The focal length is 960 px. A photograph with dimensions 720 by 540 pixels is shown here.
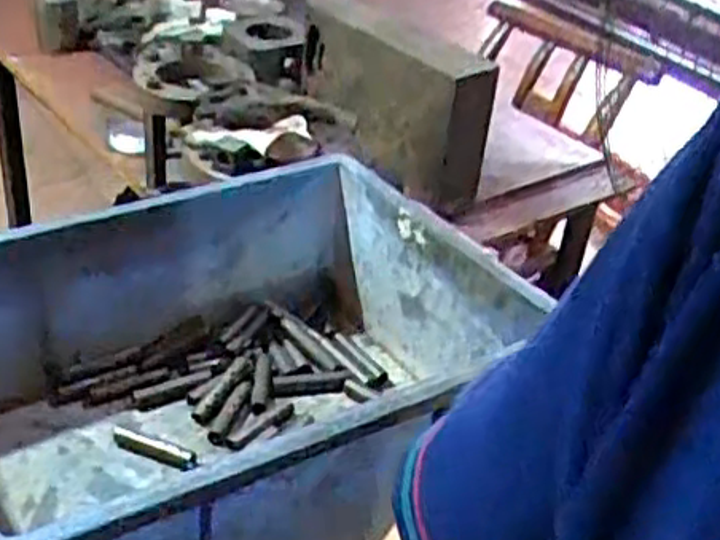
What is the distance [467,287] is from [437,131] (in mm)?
472

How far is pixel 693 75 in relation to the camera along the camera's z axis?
87.07 inches

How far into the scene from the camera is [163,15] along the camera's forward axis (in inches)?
63.65

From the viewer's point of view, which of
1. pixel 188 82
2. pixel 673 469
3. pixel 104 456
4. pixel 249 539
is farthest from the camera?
pixel 188 82

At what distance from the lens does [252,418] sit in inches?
34.66

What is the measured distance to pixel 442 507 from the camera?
330mm

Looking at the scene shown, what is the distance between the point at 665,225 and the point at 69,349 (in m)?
0.75

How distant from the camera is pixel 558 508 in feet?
0.88

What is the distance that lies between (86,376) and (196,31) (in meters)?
1.01

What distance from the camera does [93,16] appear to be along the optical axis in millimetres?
1486

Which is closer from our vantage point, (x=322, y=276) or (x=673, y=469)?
(x=673, y=469)

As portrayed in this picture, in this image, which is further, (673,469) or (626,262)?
(626,262)

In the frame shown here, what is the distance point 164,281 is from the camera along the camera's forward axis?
0.93 m

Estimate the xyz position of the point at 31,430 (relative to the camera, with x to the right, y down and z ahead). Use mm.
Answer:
(-301, 147, 862)

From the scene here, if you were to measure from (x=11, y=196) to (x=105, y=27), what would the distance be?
533mm

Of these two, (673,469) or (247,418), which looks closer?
(673,469)

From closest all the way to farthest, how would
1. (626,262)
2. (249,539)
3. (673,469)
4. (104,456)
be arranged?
(673,469)
(626,262)
(249,539)
(104,456)

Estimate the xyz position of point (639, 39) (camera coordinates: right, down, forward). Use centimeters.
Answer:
(60.5, -49.9, 211.9)

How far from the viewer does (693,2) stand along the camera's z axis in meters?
2.28

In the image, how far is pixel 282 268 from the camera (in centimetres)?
99.1

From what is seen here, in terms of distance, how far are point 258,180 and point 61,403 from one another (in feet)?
0.96

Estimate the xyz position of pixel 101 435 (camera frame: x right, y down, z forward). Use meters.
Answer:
(-0.236, 0.151, 0.861)

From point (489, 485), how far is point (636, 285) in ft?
0.29
